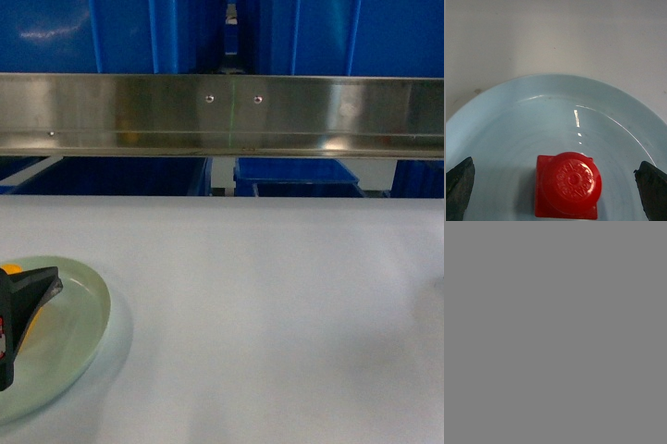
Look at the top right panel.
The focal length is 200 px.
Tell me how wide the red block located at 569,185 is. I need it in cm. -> around 3.3cm
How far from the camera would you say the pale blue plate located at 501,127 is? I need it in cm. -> around 15.0cm
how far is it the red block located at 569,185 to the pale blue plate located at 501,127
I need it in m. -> around 0.082m
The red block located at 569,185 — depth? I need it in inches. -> around 3.2in
